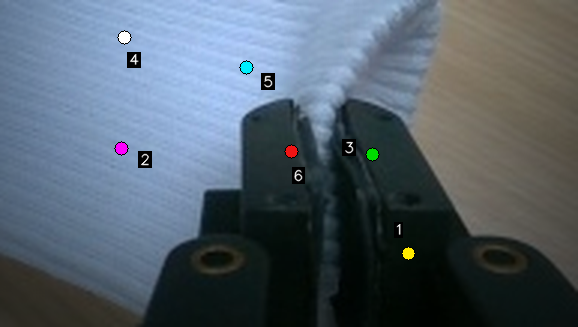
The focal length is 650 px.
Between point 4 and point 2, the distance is 1 in.
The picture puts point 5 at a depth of 4 in.
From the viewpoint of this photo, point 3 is 3 in away.
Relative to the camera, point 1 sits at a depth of 3 in.
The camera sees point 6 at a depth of 3 in.
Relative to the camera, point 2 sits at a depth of 4 in.
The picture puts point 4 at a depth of 5 in.
